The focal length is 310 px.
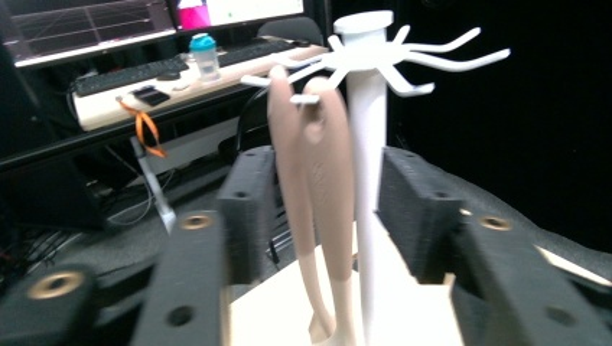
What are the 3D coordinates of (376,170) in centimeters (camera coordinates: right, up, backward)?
(4.0, 0.1, -17.8)

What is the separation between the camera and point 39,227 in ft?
5.172

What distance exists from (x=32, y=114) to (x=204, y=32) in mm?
757

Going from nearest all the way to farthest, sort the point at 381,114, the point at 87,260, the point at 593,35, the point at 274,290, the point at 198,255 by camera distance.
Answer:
1. the point at 198,255
2. the point at 381,114
3. the point at 274,290
4. the point at 593,35
5. the point at 87,260

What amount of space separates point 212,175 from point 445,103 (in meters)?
1.433

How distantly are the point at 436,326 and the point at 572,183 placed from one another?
1.051 meters

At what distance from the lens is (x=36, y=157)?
787mm

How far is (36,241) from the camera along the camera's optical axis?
1.614 m

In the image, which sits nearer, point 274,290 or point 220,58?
point 274,290

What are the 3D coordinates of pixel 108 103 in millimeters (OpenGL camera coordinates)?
(-693, 248, -1096)

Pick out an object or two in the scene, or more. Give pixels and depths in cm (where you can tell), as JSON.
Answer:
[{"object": "white rack", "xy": [368, 144], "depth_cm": 16.9}, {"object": "beige spatula", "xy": [311, 195]}]

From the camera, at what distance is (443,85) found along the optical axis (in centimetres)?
137.8

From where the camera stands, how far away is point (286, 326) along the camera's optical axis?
0.475m

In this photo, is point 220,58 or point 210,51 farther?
point 220,58

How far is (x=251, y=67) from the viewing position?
1.315 m

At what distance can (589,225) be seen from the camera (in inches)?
45.19

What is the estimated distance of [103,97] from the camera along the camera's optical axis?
1156 millimetres

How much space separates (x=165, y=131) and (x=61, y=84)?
471 millimetres
